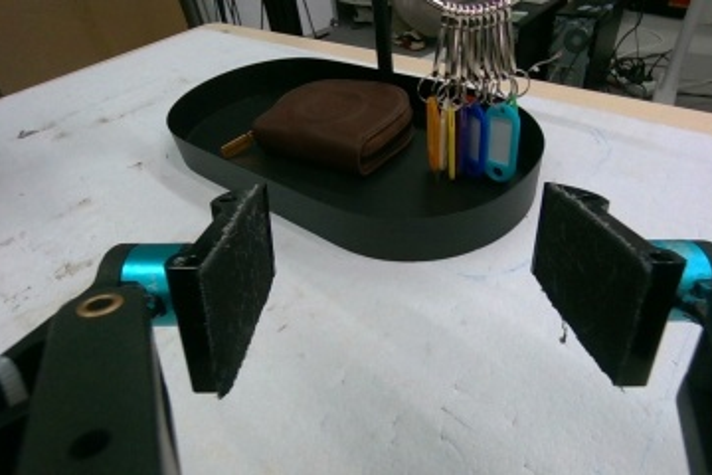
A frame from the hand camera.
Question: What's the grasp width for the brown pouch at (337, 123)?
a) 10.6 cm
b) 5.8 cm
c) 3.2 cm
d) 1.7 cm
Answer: a

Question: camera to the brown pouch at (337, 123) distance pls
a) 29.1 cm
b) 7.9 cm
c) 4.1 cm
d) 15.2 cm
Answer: a

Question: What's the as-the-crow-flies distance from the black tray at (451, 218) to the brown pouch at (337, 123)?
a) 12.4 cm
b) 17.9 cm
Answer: a

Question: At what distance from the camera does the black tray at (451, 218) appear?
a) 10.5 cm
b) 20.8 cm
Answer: b

